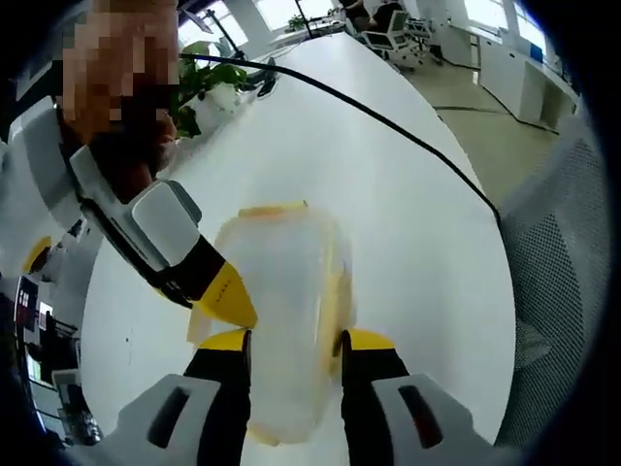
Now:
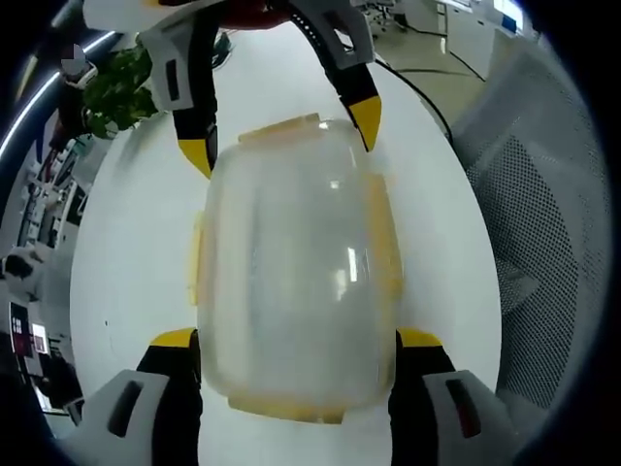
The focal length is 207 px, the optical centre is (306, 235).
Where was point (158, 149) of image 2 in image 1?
[198, 175]
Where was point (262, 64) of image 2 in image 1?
[311, 100]
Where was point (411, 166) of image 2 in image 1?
[463, 249]
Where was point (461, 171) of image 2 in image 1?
[505, 254]
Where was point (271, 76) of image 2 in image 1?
[322, 117]
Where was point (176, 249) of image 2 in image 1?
hidden
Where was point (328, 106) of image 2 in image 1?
[385, 167]
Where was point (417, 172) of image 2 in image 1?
[467, 256]
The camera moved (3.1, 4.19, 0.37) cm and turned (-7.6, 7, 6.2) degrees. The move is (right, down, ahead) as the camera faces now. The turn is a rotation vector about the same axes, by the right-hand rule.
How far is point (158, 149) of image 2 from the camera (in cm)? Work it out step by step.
Same point in image 1: (198, 175)
Lens distortion: too large to triangulate
Depth by eye ≈ 35.6 cm
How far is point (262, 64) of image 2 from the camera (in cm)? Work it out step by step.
Same point in image 1: (311, 100)
Lens distortion: too large to triangulate
Depth by eye ≈ 33.8 cm
